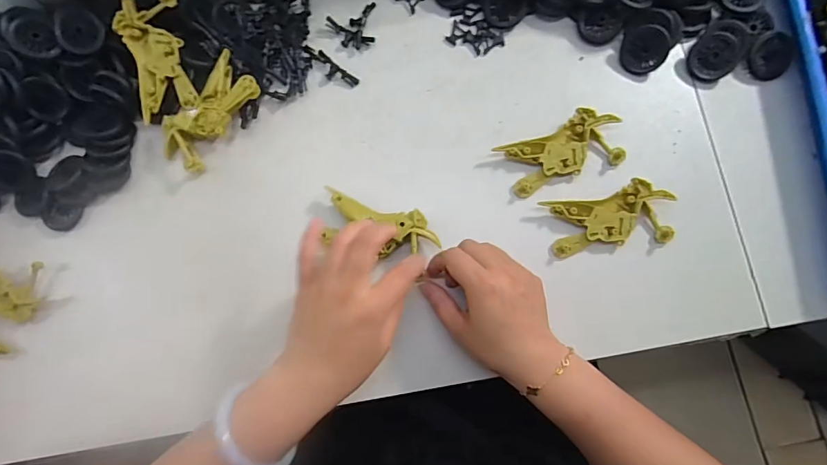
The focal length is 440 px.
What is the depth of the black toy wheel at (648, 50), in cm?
38.4
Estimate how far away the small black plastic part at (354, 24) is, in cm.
40.5
